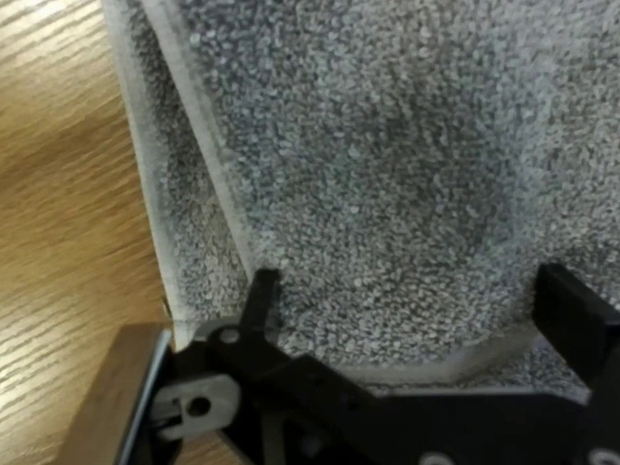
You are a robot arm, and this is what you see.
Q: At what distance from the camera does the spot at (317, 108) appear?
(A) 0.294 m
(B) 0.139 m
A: B
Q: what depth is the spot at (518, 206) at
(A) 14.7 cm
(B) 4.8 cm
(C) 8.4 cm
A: A
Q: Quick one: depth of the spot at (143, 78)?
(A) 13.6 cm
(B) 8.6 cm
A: A
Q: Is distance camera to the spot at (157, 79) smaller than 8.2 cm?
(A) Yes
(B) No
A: B
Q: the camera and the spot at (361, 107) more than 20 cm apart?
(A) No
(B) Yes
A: A
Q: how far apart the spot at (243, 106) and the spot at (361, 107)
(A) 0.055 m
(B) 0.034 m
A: B
